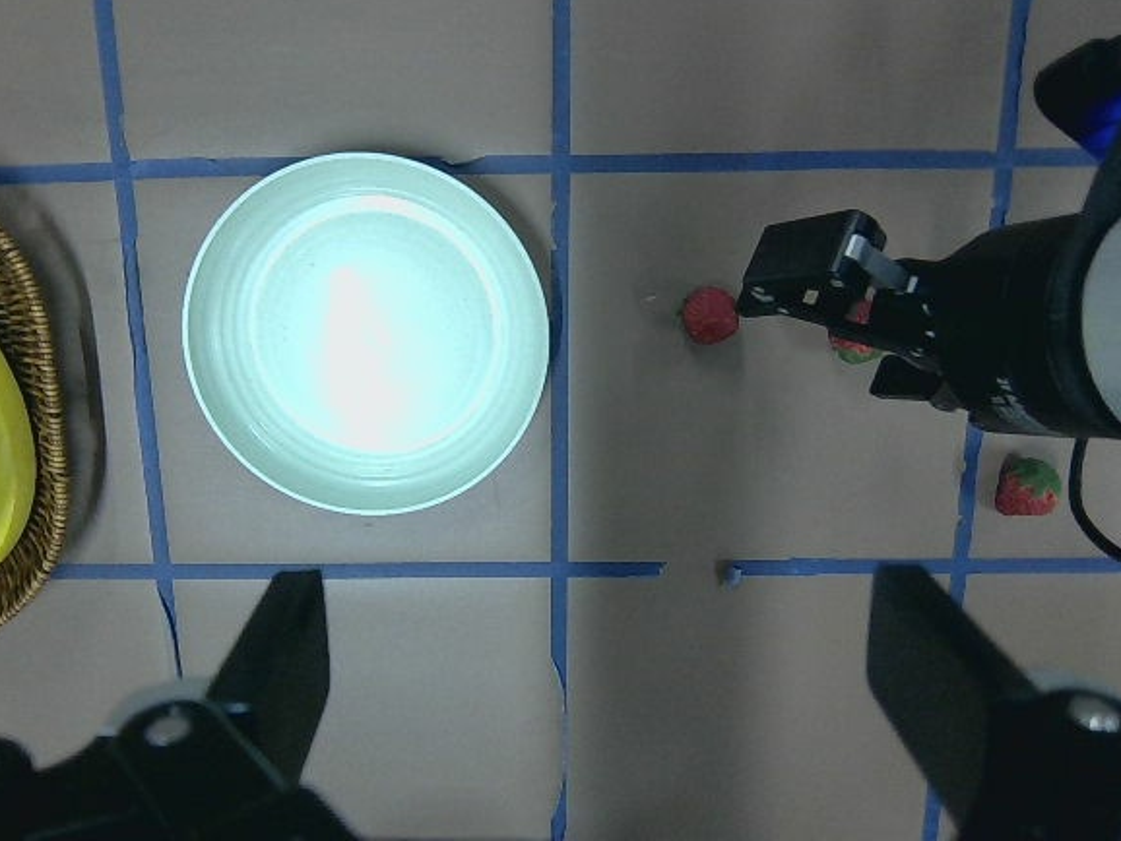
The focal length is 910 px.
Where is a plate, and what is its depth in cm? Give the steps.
Position in the image: (367, 332)
Edges: (183, 334), (547, 334)
Size in the image = 547 - 183 = 364 px
Physical size ≈ 19.5 cm
Depth = focal length * physical size / size in the image = 910 * 19.5 / 364 = 48.8 cm
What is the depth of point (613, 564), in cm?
53.7
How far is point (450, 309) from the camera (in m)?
0.496
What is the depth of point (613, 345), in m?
0.507
